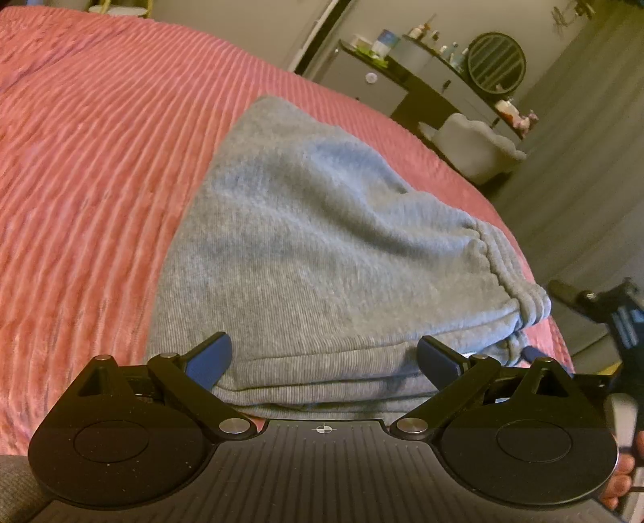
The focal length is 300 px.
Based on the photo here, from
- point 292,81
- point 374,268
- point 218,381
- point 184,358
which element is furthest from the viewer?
point 292,81

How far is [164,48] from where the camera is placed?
307 millimetres

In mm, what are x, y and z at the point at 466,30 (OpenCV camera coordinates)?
(796, -1323, 1143)

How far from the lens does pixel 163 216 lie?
0.538ft

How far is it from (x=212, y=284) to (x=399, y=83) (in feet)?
4.575

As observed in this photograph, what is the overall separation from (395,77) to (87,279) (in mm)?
1461

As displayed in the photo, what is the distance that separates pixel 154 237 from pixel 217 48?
42.4 centimetres

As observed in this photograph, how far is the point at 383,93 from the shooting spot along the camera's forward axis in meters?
1.205

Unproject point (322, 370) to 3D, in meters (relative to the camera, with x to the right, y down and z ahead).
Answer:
(-0.001, 0.044, 0.117)

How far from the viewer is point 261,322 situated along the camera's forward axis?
0.123 m

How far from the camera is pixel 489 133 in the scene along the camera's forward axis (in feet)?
3.513

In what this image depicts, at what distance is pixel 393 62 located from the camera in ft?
3.976

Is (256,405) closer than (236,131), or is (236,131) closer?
(256,405)

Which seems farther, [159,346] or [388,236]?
[388,236]

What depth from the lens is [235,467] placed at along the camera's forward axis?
0.047m

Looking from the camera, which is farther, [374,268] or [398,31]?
[398,31]

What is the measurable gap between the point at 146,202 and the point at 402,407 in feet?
0.634

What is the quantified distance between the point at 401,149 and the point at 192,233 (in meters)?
0.439

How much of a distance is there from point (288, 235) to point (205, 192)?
0.051 meters

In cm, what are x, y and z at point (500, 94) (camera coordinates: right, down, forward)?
(109.1, -106.0, 138.9)

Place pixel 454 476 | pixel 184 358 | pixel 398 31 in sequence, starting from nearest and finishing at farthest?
1. pixel 454 476
2. pixel 184 358
3. pixel 398 31

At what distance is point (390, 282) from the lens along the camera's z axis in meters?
0.152

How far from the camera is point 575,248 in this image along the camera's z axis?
2.977 feet
